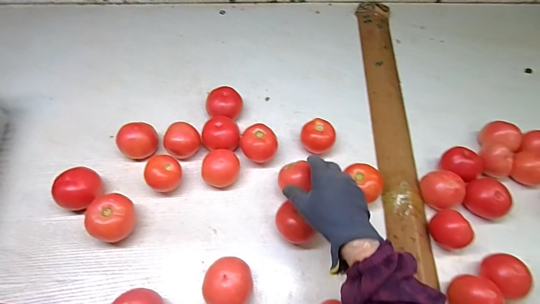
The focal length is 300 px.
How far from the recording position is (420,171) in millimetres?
570

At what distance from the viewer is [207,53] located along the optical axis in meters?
0.728

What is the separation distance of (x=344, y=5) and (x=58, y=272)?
910 millimetres

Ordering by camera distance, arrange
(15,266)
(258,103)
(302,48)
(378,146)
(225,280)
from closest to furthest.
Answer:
(225,280) < (15,266) < (378,146) < (258,103) < (302,48)

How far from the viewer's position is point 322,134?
543mm

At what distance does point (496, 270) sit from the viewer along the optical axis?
432mm

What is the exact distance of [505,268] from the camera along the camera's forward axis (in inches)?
16.74

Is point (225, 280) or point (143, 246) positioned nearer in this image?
point (225, 280)

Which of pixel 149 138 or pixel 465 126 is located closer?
pixel 149 138

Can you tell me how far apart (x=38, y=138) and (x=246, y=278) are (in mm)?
486

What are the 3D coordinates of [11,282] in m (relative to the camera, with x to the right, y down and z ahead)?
(-0.379, 0.191, 0.436)

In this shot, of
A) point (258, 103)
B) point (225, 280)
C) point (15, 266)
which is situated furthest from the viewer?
point (258, 103)

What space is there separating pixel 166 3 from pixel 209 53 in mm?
243

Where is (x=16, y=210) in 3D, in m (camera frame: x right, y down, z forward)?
(-0.417, 0.097, 0.491)

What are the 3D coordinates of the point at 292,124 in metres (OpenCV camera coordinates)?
(0.046, -0.057, 0.619)

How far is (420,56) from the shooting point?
79.2cm

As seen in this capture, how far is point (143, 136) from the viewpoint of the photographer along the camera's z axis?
52.6cm

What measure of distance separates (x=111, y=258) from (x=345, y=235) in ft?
1.172

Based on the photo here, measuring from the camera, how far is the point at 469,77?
0.727 meters

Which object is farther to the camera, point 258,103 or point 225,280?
point 258,103

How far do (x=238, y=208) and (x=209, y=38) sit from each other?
0.473 metres

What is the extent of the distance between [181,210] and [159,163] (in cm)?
8.7

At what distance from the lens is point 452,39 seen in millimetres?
832
